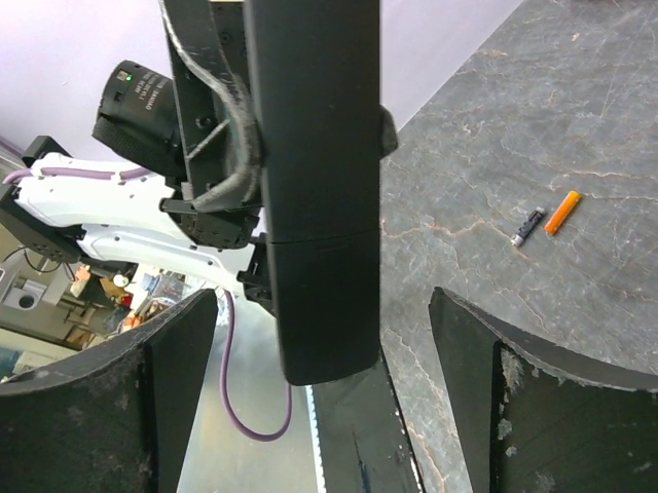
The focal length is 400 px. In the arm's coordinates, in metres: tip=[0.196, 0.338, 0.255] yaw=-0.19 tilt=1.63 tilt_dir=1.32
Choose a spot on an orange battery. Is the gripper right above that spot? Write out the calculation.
Orange battery: pixel (572, 199)
Spot straight below the gripper: (582, 443)
Offset right in the picture ≈ 0.078 m, ignoring height (the point only appears left of the landing spot because of the viewpoint)
Offset up in the picture ≈ 0.184 m
Picture right, in the arm's axes = (cos(yaw), sin(yaw)) = (cos(-0.19), sin(-0.19)) = (0.982, -0.189)
Picture up, in the arm's axes = (-sin(yaw), cos(yaw)) = (0.189, 0.982)
Move = offset right × picture right + offset up × picture up = 0.078 × (0.982, -0.189) + 0.184 × (0.189, 0.982) = (0.111, 0.166) m
Goal = tip + move = (0.196, 0.338) + (0.111, 0.166) = (0.307, 0.504) m
Length of the move = √(0.111² + 0.166²) = 0.200 m
Lined up (within 0.02 m)? 0.200 ≥ 0.02, so no
